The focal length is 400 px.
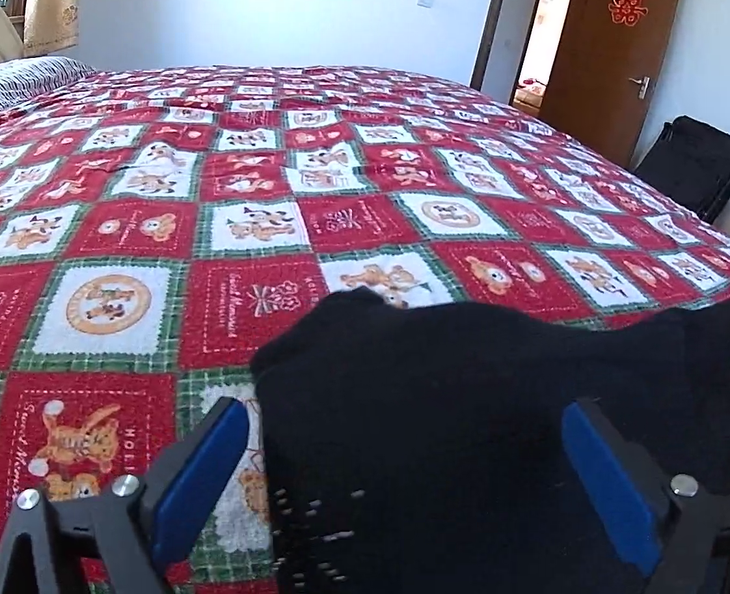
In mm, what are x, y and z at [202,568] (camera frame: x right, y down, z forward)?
(-58, 92, 105)

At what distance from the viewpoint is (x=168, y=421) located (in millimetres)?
148

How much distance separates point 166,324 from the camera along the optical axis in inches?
7.61

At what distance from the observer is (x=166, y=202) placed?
30.0 centimetres

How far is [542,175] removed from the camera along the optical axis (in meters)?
0.539

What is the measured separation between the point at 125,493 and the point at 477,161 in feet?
1.765

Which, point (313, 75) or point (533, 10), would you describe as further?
point (533, 10)

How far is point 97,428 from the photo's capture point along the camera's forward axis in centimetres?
13.4

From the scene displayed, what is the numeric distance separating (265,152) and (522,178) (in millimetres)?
337

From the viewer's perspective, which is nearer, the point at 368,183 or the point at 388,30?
the point at 368,183

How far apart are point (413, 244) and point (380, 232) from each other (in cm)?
3.0

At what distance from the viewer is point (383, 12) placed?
1.904 metres

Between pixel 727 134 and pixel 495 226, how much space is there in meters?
2.278

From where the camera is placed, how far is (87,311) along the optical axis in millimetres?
182

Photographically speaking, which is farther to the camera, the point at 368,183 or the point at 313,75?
the point at 313,75

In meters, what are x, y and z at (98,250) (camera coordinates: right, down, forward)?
(-0.182, -0.030, 0.226)

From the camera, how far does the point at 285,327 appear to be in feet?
0.680

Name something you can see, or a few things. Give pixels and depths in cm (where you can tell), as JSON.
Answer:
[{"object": "black pants", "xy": [480, 432]}, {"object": "open door", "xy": [610, 40], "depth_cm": 189.5}, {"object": "black bag", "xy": [701, 164], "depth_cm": 149.6}]
